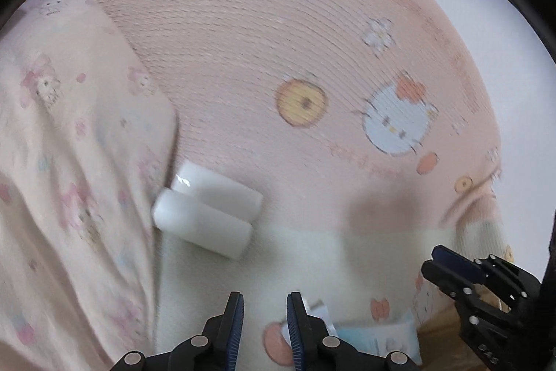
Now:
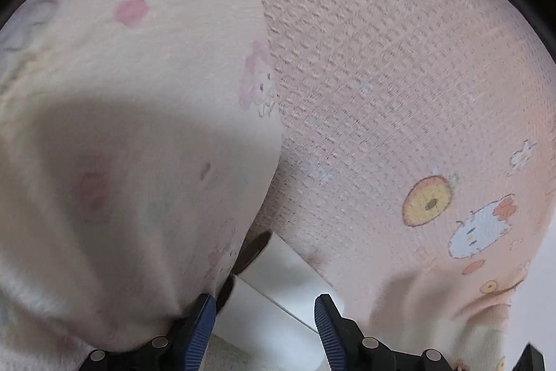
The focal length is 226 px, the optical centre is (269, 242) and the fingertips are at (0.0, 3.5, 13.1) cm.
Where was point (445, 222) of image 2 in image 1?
[340, 116]
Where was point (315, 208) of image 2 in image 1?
[214, 138]
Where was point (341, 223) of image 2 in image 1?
[238, 141]
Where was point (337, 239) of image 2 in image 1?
[241, 154]
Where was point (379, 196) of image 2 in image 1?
[254, 113]
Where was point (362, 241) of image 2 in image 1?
[264, 150]
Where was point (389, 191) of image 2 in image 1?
[259, 106]
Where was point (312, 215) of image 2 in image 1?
[214, 144]
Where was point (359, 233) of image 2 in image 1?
[257, 145]
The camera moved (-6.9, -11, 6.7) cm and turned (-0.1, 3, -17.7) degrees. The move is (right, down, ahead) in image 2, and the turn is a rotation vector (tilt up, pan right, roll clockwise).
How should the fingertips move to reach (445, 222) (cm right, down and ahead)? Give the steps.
Match in image 1: (340, 116)
Lens distortion: too large to triangulate
Depth ≈ 19.5 cm
Right of the camera ≈ 19.7 cm
Down from the camera ≈ -2.3 cm
Offset = (right, down, depth) − fingertips = (19.7, -2.3, 19.5) − (0.0, 3.5, 13.1) = (19.7, -5.8, 6.4) cm
If I closed now, would that point be between the fingertips? no
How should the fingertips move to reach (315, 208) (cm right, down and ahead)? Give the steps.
Match in image 1: (214, 138)
Lens distortion: too large to triangulate
Depth ≈ 15.9 cm
Right of the camera = (x − centre x) × depth ÷ focal length = (315 − 269) × 15.9 ÷ 226 = 3.2 cm
Down from the camera = (y − centre y) × depth ÷ focal length = (208 − 242) × 15.9 ÷ 226 = -2.4 cm
Offset = (right, down, depth) − fingertips = (3.2, -2.4, 15.9) − (0.0, 3.5, 13.1) = (3.2, -5.9, 2.8) cm
If I closed now, would that point be between the fingertips? no
